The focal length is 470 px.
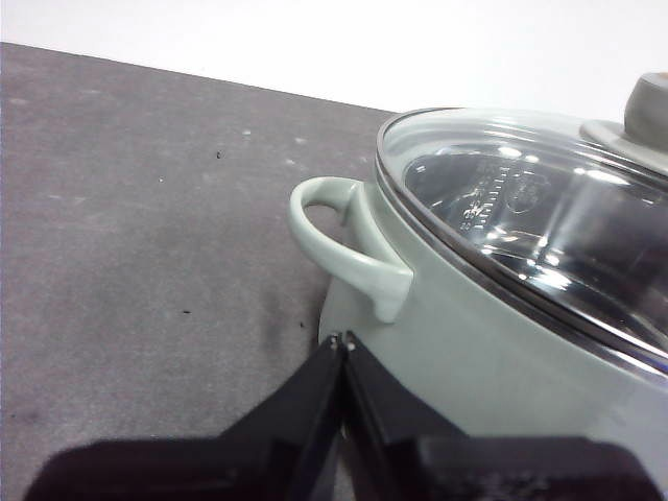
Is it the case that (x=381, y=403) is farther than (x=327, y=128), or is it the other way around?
(x=327, y=128)

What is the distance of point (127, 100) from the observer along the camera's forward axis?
1.872 feet

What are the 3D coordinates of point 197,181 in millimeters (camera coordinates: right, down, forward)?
(-136, -67, 450)

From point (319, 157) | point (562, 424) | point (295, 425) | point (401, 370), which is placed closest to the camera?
point (295, 425)

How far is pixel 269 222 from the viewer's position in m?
0.417

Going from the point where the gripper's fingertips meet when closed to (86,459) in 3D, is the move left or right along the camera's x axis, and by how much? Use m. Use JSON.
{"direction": "left", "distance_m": 0.029}

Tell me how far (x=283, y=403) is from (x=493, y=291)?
85mm

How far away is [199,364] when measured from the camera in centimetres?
27.5

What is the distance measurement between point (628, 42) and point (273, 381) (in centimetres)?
85.8

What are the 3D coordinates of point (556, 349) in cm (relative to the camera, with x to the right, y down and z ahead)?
(6.4, 2.9, 14.2)

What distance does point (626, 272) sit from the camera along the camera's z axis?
31.8 cm

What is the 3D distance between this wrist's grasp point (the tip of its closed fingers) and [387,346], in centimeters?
6.1

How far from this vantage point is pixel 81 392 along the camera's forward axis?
24.3 cm

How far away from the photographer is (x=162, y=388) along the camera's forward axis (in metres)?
0.256

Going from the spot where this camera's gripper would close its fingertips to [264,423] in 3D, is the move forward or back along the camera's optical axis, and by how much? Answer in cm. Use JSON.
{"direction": "back", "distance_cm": 4.9}

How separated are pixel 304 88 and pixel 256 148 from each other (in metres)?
0.260

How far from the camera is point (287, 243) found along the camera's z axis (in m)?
0.397

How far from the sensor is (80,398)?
241 millimetres

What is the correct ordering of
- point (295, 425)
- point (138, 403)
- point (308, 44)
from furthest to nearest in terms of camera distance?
point (308, 44)
point (138, 403)
point (295, 425)

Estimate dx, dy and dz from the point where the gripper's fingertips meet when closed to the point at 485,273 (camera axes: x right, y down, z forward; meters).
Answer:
(0.046, -0.020, 0.017)

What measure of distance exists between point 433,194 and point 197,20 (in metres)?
0.554

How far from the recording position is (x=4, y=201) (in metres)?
0.357

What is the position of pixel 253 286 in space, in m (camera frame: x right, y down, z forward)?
(-0.064, 0.026, 0.341)

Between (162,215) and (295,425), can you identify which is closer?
(295,425)

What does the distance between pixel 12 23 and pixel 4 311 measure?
549 mm

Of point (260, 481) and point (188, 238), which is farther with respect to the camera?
point (188, 238)
